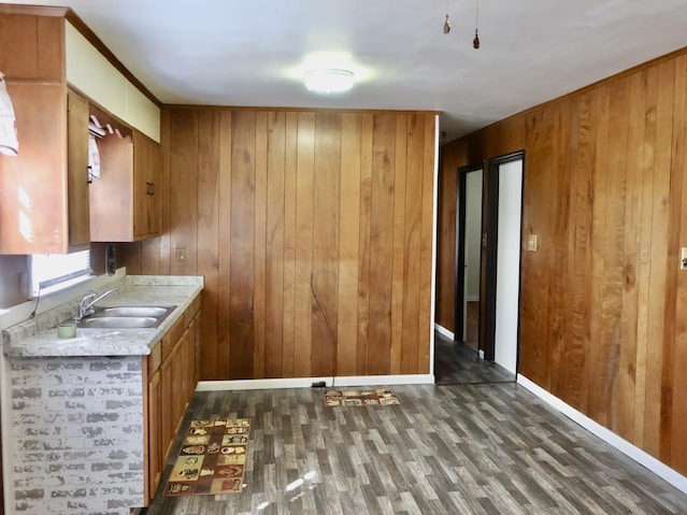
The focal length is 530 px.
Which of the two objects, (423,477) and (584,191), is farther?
(584,191)

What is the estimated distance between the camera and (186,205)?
14.4 feet

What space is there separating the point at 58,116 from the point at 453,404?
3383mm

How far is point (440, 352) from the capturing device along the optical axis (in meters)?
5.74

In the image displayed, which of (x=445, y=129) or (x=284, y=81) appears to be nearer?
(x=284, y=81)

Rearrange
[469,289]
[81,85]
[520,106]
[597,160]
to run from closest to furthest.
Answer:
[81,85]
[597,160]
[520,106]
[469,289]

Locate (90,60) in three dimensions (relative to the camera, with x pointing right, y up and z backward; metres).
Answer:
(-1.29, 1.00, -2.68)

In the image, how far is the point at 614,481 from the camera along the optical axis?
3002 mm

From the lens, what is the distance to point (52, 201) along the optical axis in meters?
2.33

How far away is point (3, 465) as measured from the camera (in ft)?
7.76

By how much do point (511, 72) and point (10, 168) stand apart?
2.78 metres

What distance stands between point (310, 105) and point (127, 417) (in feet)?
9.19

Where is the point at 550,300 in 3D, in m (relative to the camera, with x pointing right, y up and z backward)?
(1.65, -0.34, -4.18)

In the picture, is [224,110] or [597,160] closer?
[597,160]

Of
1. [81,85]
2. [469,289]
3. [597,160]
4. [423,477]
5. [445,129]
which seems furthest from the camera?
[469,289]

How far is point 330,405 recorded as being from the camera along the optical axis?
13.7ft

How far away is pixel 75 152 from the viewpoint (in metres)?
2.47

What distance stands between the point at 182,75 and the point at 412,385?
3.12m

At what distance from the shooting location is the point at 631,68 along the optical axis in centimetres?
317

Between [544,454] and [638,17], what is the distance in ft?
8.27

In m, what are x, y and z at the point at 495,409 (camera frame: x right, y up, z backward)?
(1.19, -1.19, -4.12)

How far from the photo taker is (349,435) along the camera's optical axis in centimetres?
361

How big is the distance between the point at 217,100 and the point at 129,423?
2.61 metres
